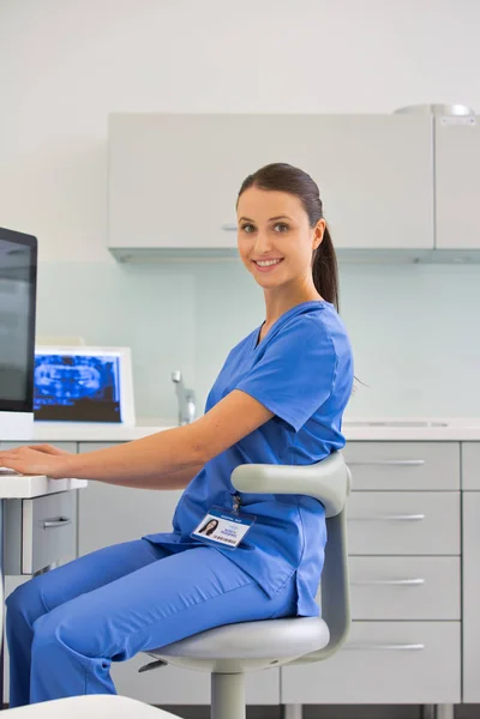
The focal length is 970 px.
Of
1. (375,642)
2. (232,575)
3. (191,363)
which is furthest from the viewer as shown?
(191,363)

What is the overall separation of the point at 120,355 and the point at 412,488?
41.7 inches

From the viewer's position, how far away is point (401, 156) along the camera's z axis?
10.3 ft

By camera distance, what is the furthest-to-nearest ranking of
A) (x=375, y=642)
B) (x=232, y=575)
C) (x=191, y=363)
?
(x=191, y=363), (x=375, y=642), (x=232, y=575)

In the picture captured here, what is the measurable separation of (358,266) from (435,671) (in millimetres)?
1406

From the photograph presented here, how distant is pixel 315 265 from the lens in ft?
6.23

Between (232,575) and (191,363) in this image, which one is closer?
(232,575)

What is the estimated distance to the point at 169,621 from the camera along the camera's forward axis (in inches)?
56.8

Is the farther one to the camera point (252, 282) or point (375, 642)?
point (252, 282)

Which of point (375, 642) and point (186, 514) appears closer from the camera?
point (186, 514)

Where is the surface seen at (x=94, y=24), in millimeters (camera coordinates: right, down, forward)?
(-522, -1201, 3463)

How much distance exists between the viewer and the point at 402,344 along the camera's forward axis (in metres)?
3.45

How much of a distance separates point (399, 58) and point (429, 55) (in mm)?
110

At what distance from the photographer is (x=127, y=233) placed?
10.2ft

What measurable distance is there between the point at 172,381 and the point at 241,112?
3.27 ft

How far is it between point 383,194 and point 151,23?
1080mm

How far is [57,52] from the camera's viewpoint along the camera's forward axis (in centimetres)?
346

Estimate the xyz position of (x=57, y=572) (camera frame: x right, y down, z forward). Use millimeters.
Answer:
(-319, 371, 1685)

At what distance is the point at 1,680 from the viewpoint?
1614mm

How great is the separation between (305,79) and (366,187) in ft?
1.92

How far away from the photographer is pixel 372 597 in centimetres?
278

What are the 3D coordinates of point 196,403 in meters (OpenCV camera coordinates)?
(-0.15, 0.15, 3.41)

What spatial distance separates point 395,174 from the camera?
3.14m
